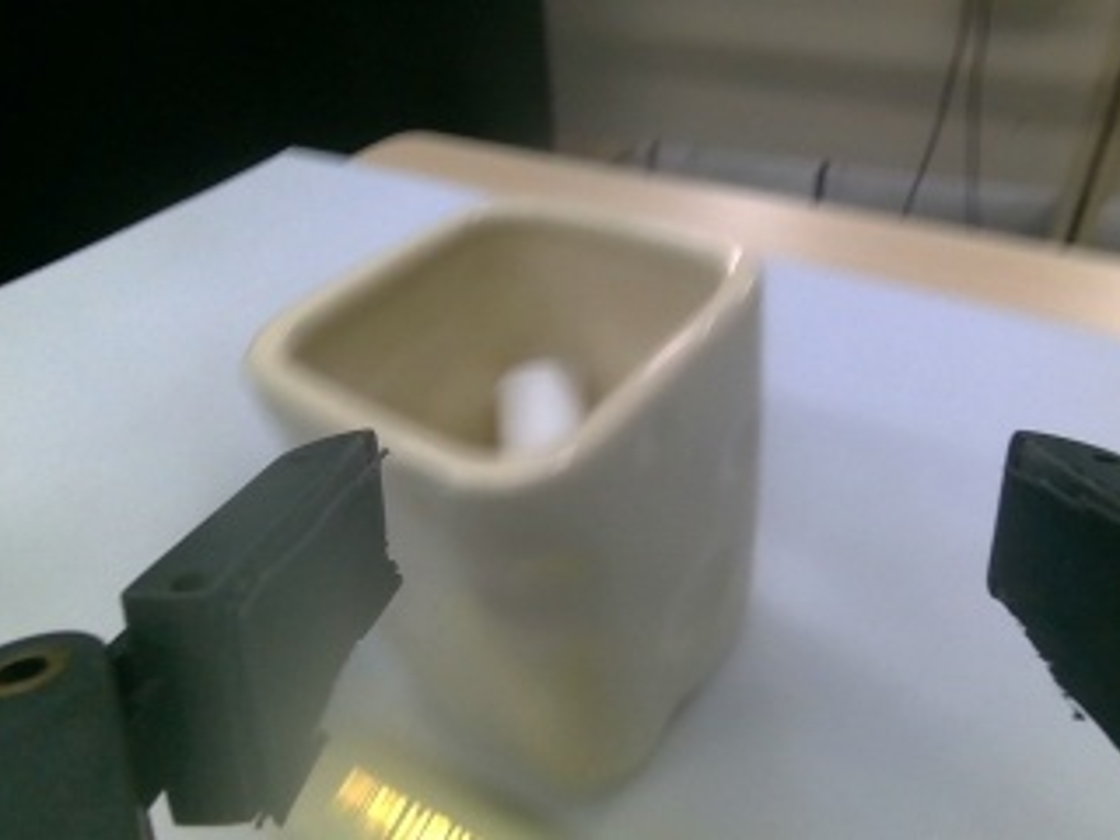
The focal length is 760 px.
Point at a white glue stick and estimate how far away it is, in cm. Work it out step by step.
Position in the image: (540, 400)
Edges: (498, 404), (582, 404)
Span in pixels = 582 - 498 = 84 px
True span ≈ 2.2 cm
Distance from the camera = focal length * true span / span in pixels = 760 * 2.2 / 84 = 19.9 cm
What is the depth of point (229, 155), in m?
0.889
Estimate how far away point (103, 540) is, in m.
0.259
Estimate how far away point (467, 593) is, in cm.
13.1
